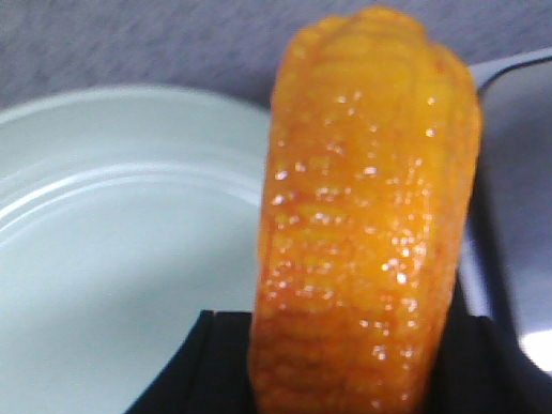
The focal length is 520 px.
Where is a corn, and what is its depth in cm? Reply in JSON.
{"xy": [374, 143], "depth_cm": 8.6}
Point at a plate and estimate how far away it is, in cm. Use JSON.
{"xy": [132, 184], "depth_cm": 17.6}
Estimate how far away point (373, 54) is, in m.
0.089
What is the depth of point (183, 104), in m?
0.164
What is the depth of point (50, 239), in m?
0.173
